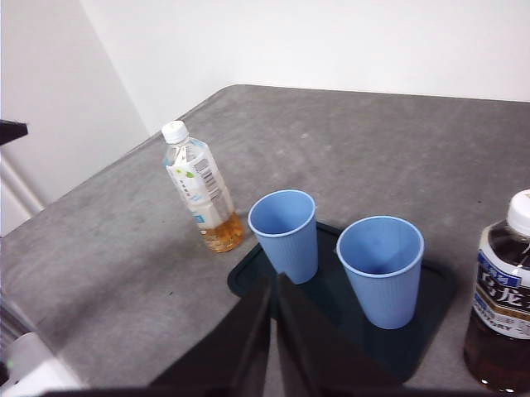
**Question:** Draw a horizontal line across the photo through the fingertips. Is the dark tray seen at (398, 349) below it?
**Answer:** yes

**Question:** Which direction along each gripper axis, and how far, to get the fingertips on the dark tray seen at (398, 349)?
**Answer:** 13.3 centimeters right, 22.0 centimeters down, 20.5 centimeters forward

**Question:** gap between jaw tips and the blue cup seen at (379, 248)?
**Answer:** about 32.5 centimeters

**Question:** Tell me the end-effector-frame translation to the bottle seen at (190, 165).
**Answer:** 10.2 centimeters left, 6.0 centimeters down, 35.0 centimeters forward

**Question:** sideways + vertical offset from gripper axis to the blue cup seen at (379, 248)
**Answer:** 12.2 centimeters right, 13.5 centimeters down

